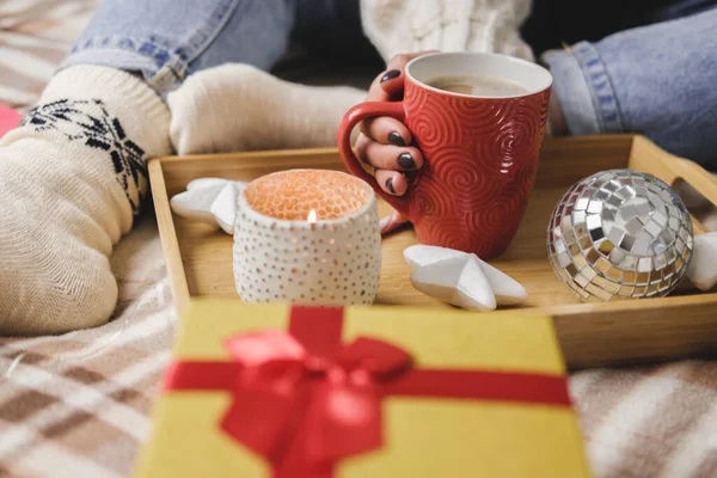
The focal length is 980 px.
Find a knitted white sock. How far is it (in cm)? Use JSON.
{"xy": [253, 111], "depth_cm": 75.9}
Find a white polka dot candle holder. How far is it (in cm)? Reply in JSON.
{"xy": [307, 239], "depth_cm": 51.3}
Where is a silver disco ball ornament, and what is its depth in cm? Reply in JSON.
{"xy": [620, 237], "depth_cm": 56.3}
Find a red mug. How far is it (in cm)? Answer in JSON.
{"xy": [465, 148], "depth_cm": 58.9}
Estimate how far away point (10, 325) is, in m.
0.60
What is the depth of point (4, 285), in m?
0.58
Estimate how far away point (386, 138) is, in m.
0.62
